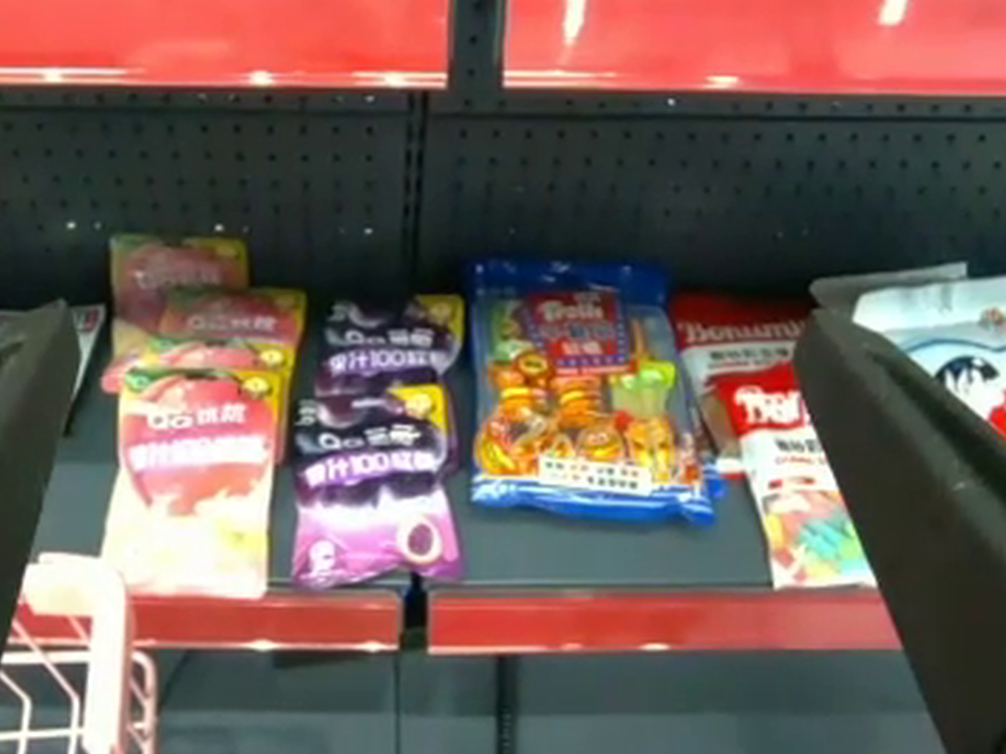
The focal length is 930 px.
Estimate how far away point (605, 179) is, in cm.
70.3
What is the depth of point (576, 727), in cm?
93.0
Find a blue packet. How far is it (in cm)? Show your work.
Location: (585, 406)
Edge pixels: (477, 389), (687, 389)
Span in pixels = 687 - 477 = 210 px
Actual span ≈ 15.5 cm
Depth = focal length * actual span / span in pixels = 930 * 15.5 / 210 = 68.6 cm
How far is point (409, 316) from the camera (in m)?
0.733
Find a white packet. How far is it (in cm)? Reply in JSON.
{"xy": [956, 324], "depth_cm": 69.6}
